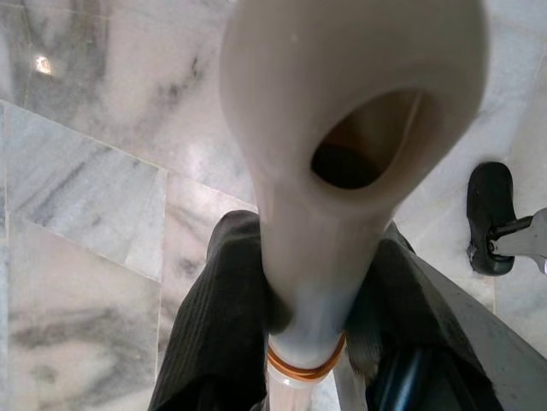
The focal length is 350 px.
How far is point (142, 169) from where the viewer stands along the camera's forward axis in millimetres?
677

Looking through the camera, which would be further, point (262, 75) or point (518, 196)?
point (518, 196)

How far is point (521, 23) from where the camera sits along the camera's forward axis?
564 millimetres

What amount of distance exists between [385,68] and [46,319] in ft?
3.060

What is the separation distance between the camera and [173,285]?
0.714 metres

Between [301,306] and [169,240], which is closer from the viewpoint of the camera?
[301,306]

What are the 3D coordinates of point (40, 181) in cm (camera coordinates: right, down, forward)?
(-48.8, -4.7, 71.6)

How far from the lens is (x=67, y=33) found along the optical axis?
2.155ft

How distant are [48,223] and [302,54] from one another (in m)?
0.829

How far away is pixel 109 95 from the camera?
662 millimetres

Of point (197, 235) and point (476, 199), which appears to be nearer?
point (476, 199)

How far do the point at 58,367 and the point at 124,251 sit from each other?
0.336m

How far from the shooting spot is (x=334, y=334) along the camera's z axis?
0.078 metres

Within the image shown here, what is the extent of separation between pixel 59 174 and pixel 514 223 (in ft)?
2.739

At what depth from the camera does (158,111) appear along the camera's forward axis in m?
0.654

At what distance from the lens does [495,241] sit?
57.7 cm

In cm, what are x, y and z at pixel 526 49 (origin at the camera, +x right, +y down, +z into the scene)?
(40.4, -25.1, 56.9)
